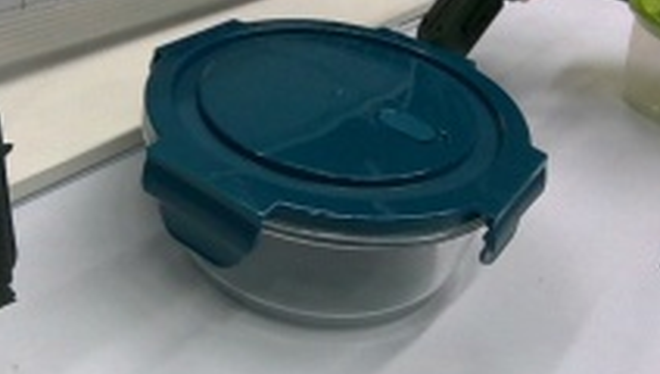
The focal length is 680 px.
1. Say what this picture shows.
A round clear food container with a dark teal clip-on lid sits on a white surface.
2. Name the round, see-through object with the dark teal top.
It is a clear food storage container with a snap-on lid.
3. Camera distance of the blue lid at x=334, y=119, in meters?
about 0.255 meters
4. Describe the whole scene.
A round, clear container with a dark teal locking lid sits on a pale, smooth surface. Part of another container with a bright green top shows at the upper right, and dark objects poke in at the left edge and behind the teal lid. A cream-coloured ledge and a grey ridged surface are in the upper left.
